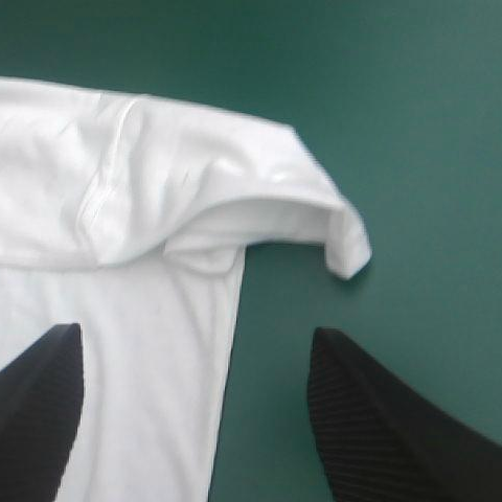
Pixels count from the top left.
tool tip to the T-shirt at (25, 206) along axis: 8.4 in.
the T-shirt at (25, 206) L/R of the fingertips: Left.
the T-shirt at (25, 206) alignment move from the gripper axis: Left by 4.3 in, then down by 1.3 in.
